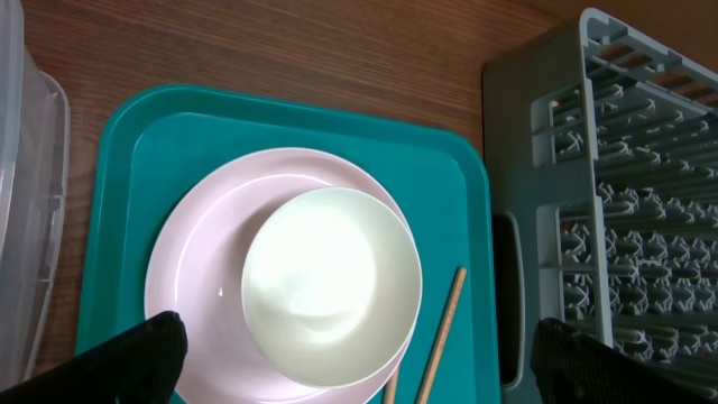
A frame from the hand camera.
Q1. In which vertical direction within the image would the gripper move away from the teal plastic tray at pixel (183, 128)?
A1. Down

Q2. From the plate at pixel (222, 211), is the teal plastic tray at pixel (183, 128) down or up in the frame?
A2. Up

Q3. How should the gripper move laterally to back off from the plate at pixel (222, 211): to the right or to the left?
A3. Right

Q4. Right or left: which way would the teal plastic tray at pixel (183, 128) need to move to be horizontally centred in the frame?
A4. Right

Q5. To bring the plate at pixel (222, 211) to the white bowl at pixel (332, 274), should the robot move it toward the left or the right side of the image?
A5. Right

